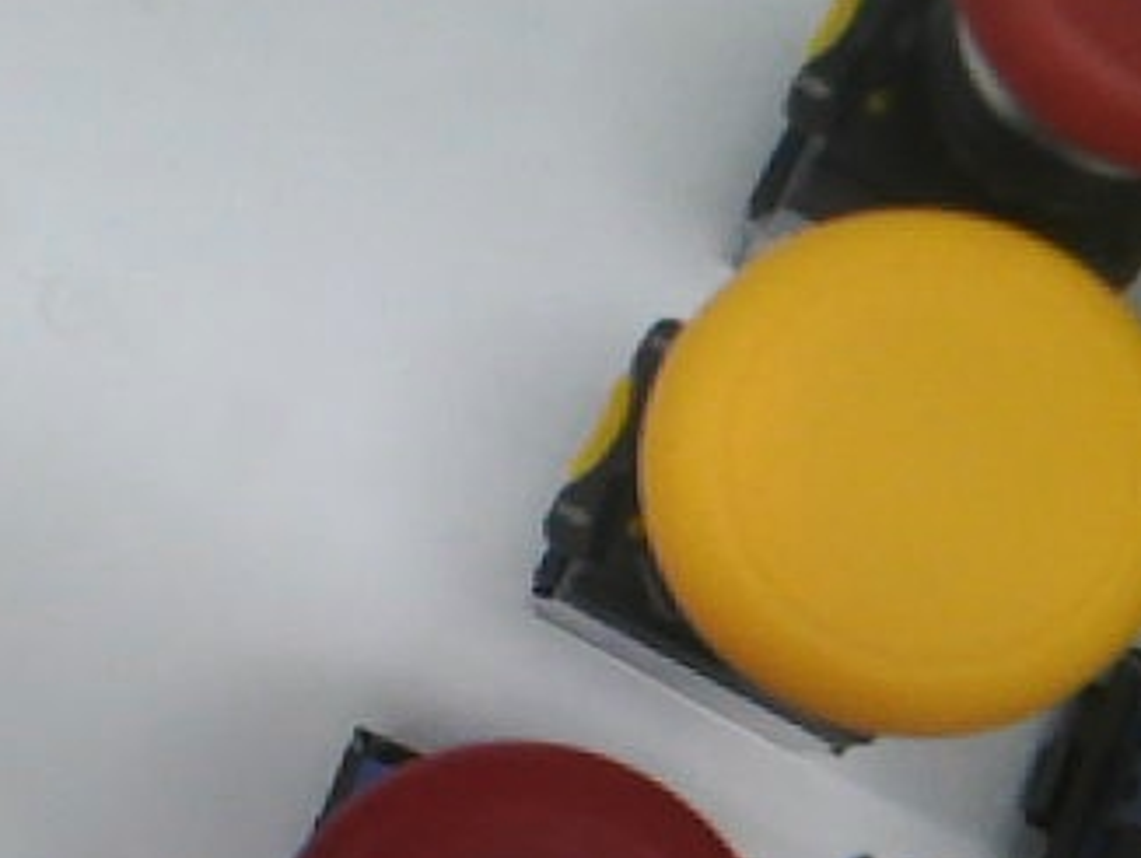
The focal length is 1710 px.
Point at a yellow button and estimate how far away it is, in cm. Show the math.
Position in the image: (911, 457)
Edges: (728, 286), (1105, 662)
Apparent span = √((1105 - 728)² + (662 - 286)²) = 532 px
Real span ≈ 3.7 cm
Distance from the camera = focal length × real span / apparent span = 1710 × 3.7 / 532 = 11.9 cm
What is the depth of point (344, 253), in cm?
20.1
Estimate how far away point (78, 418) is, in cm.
20.0
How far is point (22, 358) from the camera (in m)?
0.201
